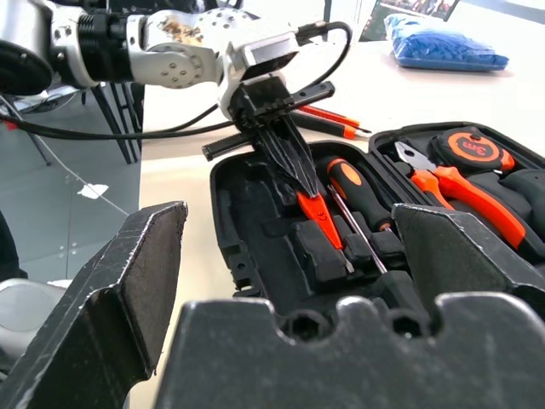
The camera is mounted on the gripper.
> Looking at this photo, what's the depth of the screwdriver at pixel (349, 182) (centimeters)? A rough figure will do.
roughly 28 centimeters
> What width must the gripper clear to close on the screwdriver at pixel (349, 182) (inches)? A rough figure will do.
roughly 1 inch
